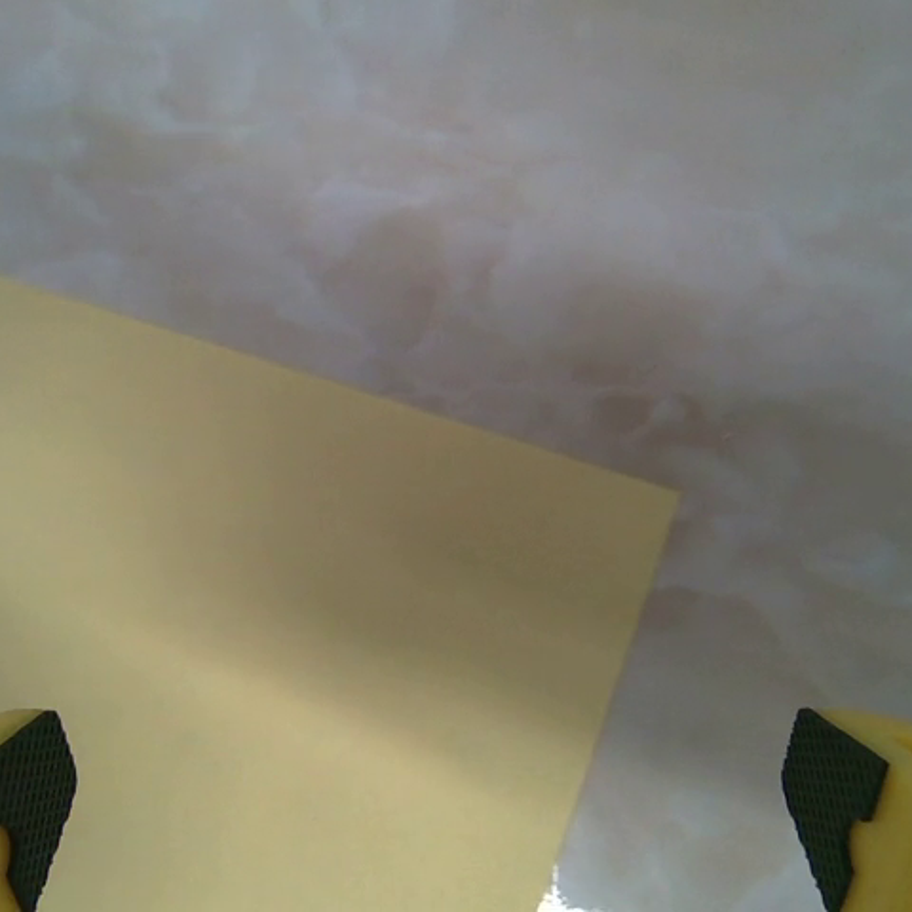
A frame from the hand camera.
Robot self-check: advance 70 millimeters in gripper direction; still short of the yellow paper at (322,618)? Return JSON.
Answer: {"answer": false}
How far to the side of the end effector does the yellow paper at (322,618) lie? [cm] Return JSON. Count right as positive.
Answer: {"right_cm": -2.0}
